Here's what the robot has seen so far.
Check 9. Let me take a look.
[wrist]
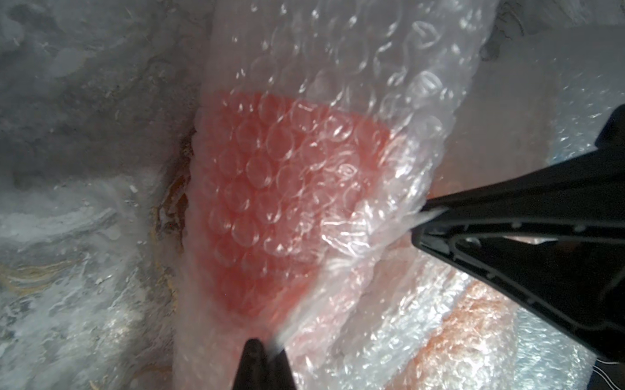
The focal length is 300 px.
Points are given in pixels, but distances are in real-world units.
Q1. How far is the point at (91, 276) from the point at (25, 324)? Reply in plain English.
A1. I get 31 mm.

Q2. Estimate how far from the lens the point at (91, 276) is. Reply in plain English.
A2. Roughly 127 mm from the viewpoint.

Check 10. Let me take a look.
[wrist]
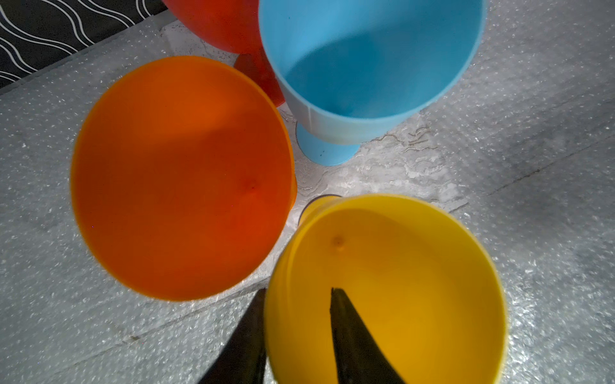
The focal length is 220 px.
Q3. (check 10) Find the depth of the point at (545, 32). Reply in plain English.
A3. It's 240 mm away.

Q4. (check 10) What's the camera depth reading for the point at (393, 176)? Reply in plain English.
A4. Maybe 238 mm.

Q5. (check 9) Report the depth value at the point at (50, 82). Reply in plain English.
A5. Depth: 106 mm.

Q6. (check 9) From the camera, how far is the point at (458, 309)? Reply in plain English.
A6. 179 mm or so.

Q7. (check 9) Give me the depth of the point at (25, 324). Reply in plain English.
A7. That's 114 mm.

